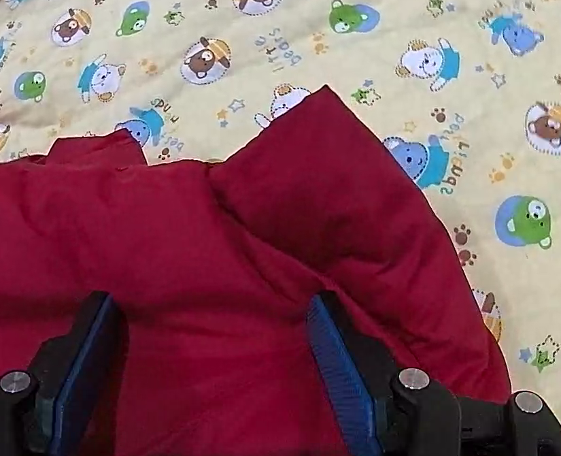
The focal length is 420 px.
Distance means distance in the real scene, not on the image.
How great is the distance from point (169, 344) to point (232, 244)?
35 mm

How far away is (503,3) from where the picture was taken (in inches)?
7.52

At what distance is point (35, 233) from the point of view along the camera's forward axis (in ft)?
0.406

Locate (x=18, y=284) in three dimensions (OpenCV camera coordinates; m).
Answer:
(-0.083, 0.020, 0.115)

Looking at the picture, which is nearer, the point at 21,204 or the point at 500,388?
the point at 500,388

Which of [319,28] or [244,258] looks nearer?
[244,258]

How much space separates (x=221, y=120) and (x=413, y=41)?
0.354 ft

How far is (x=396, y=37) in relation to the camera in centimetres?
19.5

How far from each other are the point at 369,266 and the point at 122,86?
0.597 feet

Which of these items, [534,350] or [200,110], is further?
[200,110]

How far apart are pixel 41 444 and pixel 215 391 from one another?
0.057 metres

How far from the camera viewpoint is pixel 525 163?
6.30 inches

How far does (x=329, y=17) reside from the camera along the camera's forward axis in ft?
0.676

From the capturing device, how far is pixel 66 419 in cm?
6.8

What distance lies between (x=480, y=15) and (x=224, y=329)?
0.204 meters

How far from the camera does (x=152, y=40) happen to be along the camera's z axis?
0.226 meters

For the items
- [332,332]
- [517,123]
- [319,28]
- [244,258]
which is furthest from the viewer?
[319,28]

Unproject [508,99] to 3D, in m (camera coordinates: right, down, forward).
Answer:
(0.112, -0.057, 0.173)

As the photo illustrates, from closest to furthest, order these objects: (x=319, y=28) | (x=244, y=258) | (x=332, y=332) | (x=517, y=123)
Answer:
(x=332, y=332) < (x=244, y=258) < (x=517, y=123) < (x=319, y=28)

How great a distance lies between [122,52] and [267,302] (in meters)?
0.191

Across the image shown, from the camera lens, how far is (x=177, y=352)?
0.116 m

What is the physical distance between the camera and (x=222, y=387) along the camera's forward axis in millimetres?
111

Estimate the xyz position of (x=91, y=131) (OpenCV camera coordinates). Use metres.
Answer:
(-0.109, -0.055, 0.222)
